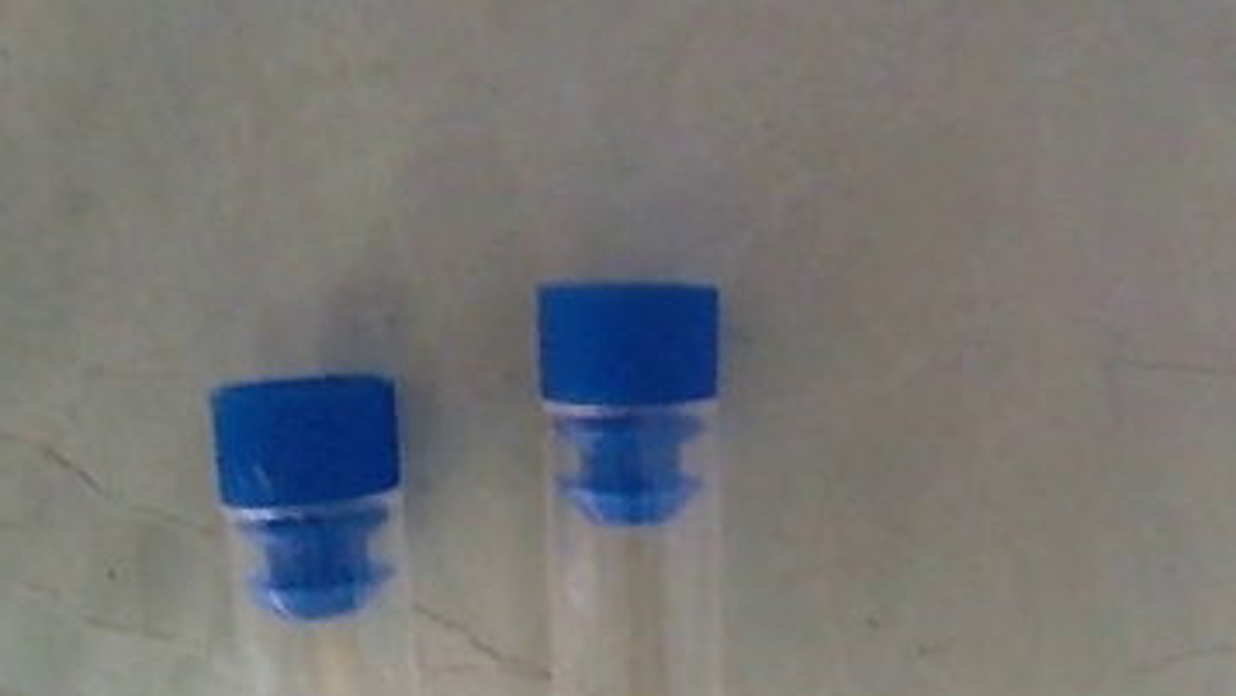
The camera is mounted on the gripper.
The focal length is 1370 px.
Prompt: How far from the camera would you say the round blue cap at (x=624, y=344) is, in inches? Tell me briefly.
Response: The z-distance from the camera to the round blue cap at (x=624, y=344) is 4.5 inches.

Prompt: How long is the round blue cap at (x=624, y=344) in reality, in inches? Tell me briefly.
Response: The estimate for the length of the round blue cap at (x=624, y=344) is 0.6 inches.

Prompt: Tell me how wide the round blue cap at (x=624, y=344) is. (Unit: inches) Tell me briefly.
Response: The width of the round blue cap at (x=624, y=344) is 0.4 inches.

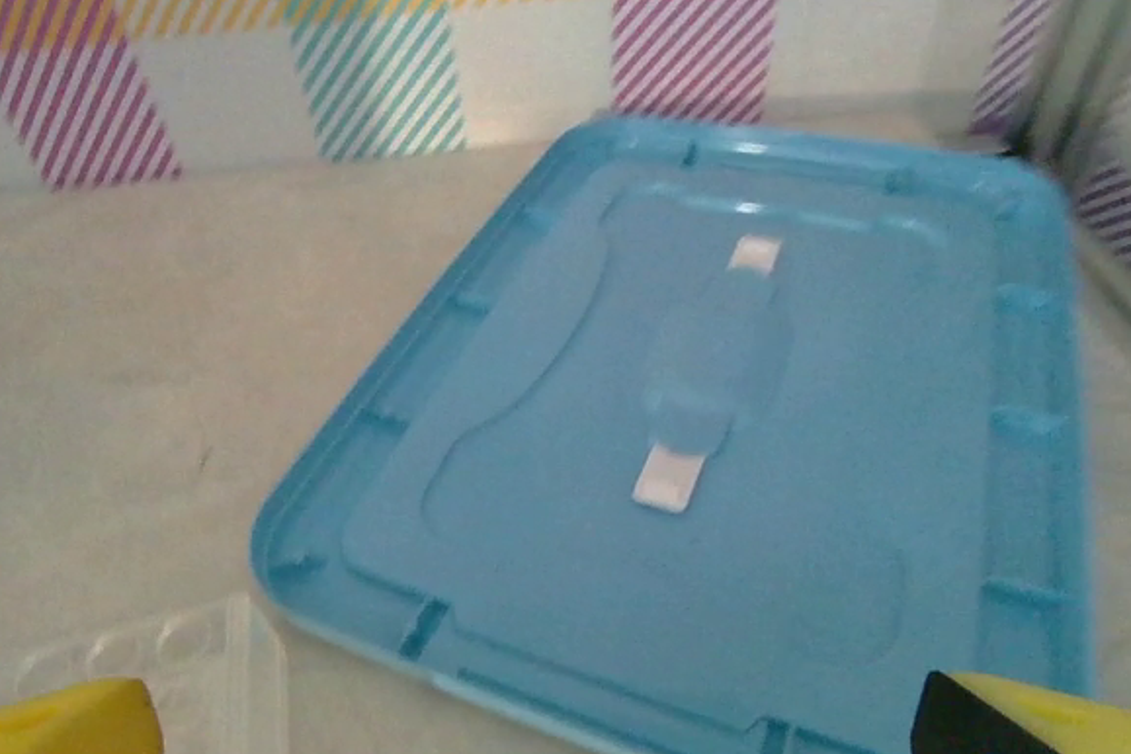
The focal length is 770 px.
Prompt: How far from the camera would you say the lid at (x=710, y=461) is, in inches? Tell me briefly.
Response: The z-distance from the camera to the lid at (x=710, y=461) is 10.6 inches.

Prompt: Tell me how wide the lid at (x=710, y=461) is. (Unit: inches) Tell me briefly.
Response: The width of the lid at (x=710, y=461) is 9.9 inches.

